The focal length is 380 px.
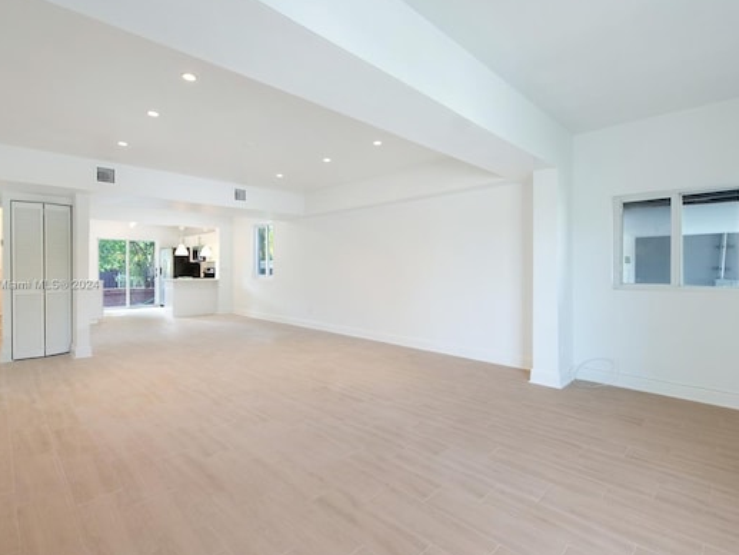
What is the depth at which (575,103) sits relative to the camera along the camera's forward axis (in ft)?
12.1

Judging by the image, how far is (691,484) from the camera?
89.7 inches

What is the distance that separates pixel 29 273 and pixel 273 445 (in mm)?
5092

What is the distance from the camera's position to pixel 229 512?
1.99 meters

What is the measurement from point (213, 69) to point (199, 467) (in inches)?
113

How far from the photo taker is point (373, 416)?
331 cm

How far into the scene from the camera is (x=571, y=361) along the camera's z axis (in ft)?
14.6

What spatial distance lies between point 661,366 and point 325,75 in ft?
14.0

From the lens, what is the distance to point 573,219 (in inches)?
178

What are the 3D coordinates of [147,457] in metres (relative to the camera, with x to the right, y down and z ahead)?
(-1.49, 1.21, 2.57)

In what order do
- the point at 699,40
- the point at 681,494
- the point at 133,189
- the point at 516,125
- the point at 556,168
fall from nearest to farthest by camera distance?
the point at 681,494 → the point at 699,40 → the point at 516,125 → the point at 556,168 → the point at 133,189

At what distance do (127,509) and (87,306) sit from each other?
4.71 metres

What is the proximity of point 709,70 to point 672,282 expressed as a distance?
198 cm

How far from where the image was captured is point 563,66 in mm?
3039

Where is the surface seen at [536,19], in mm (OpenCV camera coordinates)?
(1072, -1650, 2488)

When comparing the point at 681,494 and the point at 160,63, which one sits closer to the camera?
the point at 681,494

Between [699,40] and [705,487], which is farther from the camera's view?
[699,40]

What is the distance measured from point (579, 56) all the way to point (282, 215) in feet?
20.2

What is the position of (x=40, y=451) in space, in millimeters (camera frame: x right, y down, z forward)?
(-2276, 1205, 2661)

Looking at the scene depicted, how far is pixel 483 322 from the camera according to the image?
5.42 metres

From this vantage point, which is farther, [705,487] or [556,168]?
[556,168]

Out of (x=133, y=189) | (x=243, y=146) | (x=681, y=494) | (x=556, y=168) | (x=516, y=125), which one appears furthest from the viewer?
(x=133, y=189)

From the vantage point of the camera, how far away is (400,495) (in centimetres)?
215
